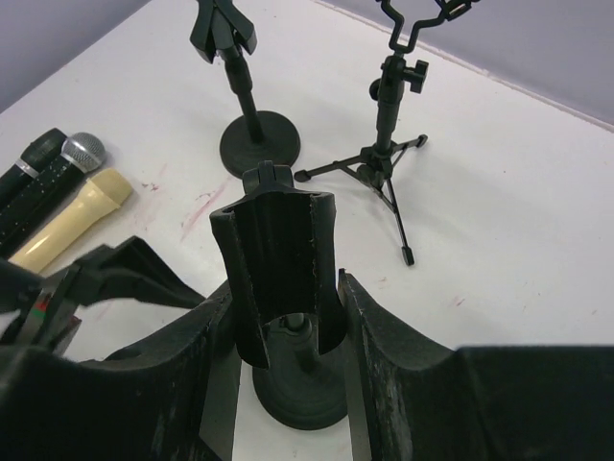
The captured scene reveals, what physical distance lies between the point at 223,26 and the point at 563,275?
431mm

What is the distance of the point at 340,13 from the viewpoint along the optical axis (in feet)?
2.052

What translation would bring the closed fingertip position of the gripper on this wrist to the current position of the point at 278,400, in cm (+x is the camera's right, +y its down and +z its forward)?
(-2.5, 14.8, 22.7)

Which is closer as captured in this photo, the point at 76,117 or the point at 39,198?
the point at 39,198

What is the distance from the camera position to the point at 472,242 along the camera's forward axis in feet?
1.450

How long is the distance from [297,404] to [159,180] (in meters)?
0.340

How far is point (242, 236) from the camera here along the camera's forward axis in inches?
4.51

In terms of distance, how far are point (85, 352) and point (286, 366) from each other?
0.232 m

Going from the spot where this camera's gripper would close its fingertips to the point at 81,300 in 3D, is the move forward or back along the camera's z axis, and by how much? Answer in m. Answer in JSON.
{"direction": "forward", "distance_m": 0.061}

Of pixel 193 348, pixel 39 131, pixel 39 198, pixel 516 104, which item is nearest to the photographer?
pixel 193 348

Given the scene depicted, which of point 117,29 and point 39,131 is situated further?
point 117,29

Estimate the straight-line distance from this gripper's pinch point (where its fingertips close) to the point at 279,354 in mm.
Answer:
268

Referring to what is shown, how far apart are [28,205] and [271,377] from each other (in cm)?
37.9

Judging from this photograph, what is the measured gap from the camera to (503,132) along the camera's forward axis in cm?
50.3

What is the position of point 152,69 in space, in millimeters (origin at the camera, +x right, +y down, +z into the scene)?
(-256, -264, 606)

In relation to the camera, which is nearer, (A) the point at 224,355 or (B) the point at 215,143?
(A) the point at 224,355

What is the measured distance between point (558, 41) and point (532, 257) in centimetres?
27.7

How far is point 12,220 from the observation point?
465 mm

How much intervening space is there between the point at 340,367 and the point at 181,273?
217 millimetres

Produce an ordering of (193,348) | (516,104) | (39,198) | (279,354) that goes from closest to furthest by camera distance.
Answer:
(193,348)
(279,354)
(39,198)
(516,104)

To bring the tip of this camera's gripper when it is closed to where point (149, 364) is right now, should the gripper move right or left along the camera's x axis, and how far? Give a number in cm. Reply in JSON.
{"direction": "left", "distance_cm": 2.2}

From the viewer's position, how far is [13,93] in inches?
24.81

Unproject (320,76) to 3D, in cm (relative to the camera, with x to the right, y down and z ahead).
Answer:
(1.7, -23.7, 57.0)

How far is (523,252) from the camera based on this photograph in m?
0.432

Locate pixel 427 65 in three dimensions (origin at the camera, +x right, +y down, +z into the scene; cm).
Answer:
(9.0, -12.8, 28.8)

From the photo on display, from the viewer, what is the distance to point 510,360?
1.31 inches

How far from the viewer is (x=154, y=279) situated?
0.889ft
